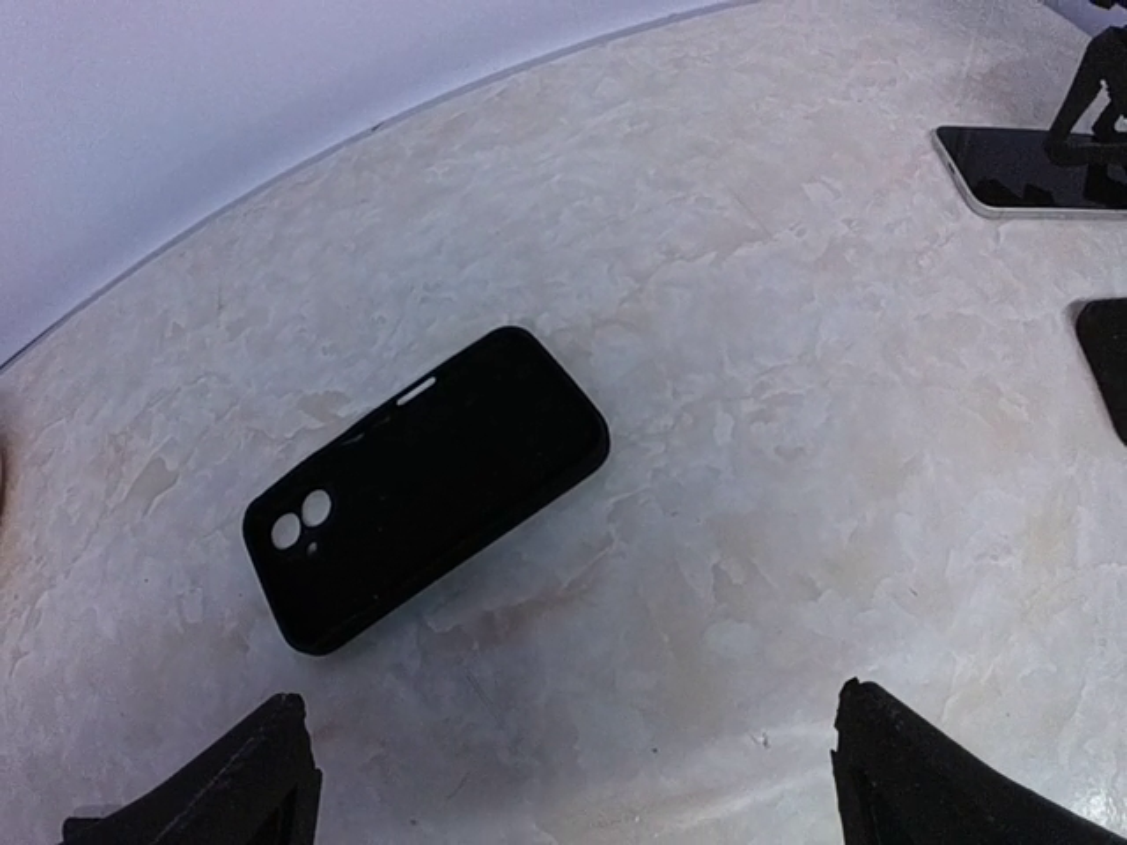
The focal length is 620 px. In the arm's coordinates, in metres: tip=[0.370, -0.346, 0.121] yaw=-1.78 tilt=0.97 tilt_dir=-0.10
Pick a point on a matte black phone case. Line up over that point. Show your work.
Matte black phone case: pixel (1101, 321)
Spot straight below the gripper: (623, 734)
Error right in the image ≈ 0.242 m
Error up in the image ≈ 0.140 m
Image right, in the arm's axes = (cos(yaw), sin(yaw)) = (cos(-1.78), sin(-1.78)) = (-0.208, -0.978)
Image up, in the arm's axes = (-sin(yaw), cos(yaw)) = (0.978, -0.208)
Move = error right · image right + error up · image up = 0.242 · (-0.208, -0.978) + 0.140 · (0.978, -0.208) = (0.087, -0.266) m
Target = tip + move = (0.370, -0.346) + (0.087, -0.266) = (0.457, -0.612) m
Distance to move = √(0.087² + (-0.266)²) = 0.280 m
Lined up to begin with (within 0.02 m)? 0.280 ≥ 0.02, so no
